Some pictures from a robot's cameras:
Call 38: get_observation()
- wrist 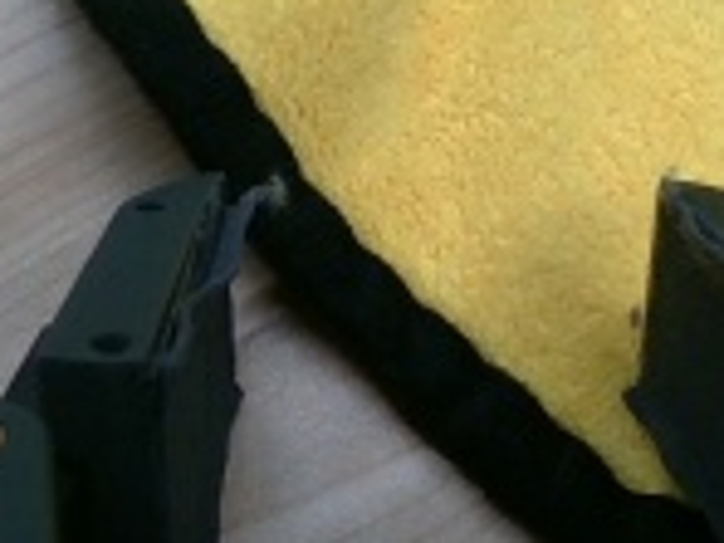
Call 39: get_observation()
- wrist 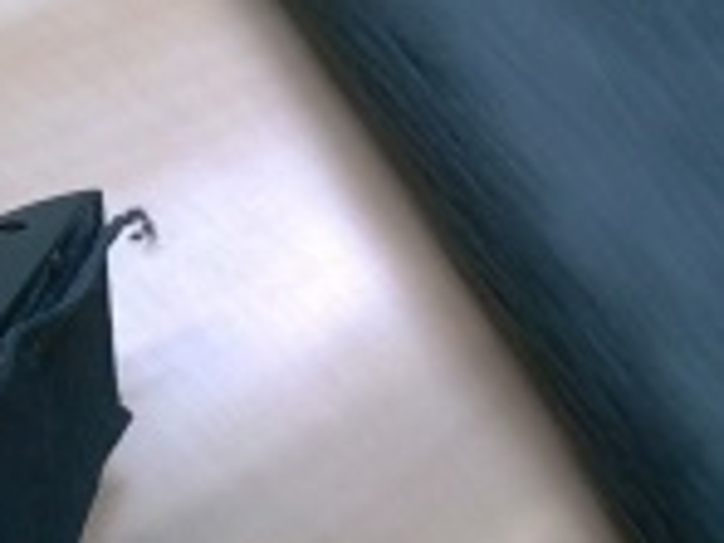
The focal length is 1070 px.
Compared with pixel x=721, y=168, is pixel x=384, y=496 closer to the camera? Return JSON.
{"answer": true}

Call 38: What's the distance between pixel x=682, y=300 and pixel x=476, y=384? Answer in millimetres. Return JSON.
{"answer_mm": 28}

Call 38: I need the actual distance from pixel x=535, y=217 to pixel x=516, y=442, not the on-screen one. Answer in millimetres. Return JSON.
{"answer_mm": 24}

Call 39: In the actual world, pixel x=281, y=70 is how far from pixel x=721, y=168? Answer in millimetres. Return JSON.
{"answer_mm": 61}

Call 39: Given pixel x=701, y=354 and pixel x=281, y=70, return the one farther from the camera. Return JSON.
{"answer": "pixel x=281, y=70"}

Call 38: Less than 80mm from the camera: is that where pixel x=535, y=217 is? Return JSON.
{"answer": false}

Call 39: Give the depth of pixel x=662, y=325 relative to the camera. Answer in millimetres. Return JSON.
{"answer_mm": 121}

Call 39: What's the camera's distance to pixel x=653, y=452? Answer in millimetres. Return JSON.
{"answer_mm": 112}

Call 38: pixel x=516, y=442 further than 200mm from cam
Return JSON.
{"answer": false}

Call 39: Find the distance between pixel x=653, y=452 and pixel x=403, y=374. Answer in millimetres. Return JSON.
{"answer_mm": 30}

